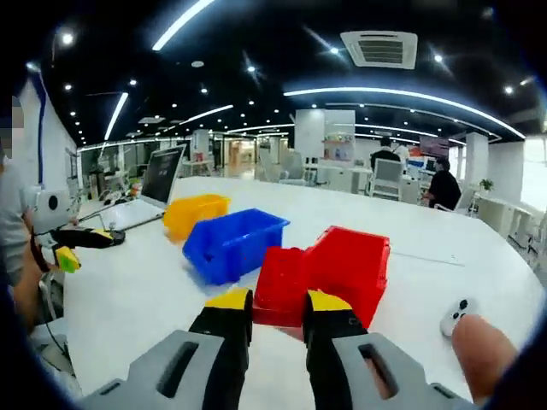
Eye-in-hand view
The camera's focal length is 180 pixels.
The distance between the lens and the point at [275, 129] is 189 in.
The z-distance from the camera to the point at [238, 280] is 11 in.
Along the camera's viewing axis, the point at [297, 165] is 131 in out.
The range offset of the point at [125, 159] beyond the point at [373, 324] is 150 in.
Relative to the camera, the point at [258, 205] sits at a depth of 27 in.
